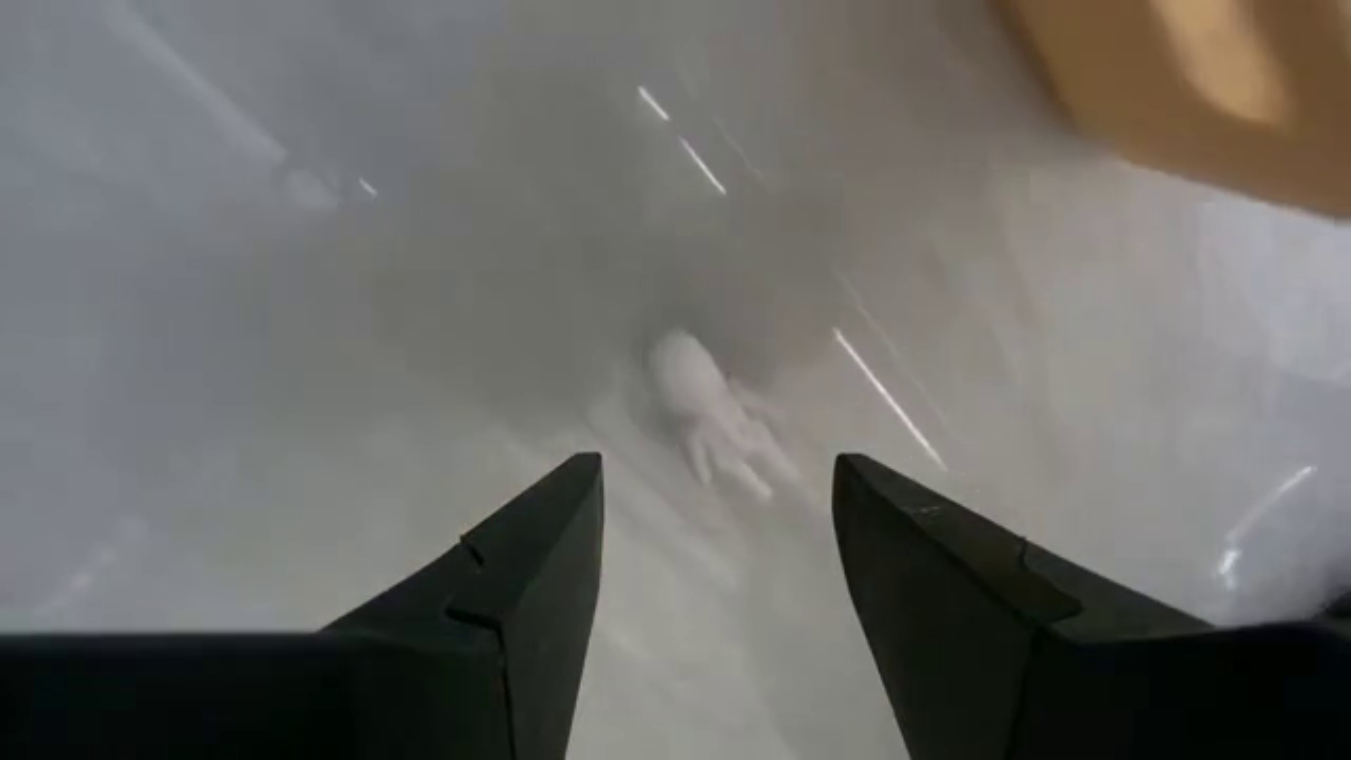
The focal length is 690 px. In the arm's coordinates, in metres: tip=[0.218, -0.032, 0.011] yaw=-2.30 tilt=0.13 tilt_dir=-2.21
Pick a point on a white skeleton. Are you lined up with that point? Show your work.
White skeleton: pixel (720, 412)
Spot straight below the gripper: (712, 433)
Offset right in the image ≈ 0.002 m
Offset up in the image ≈ 0.004 m
Image right, in the arm's axes = (cos(yaw), sin(yaw)) = (cos(-2.30), sin(-2.30)) = (-0.666, -0.746)
Image up, in the arm's axes = (-sin(yaw), cos(yaw)) = (0.746, -0.666)
Move = offset right × image right + offset up × image up = 0.002 × (-0.666, -0.746) + 0.004 × (0.746, -0.666) = (0.002, -0.004) m
New position = tip + move = (0.218, -0.032) + (0.002, -0.004) = (0.220, -0.036) m
Distance to move = √(0.002² + (-0.004)²) = 0.004 m
Lined up (within 0.02 m)? 0.004 < 0.02, so yes
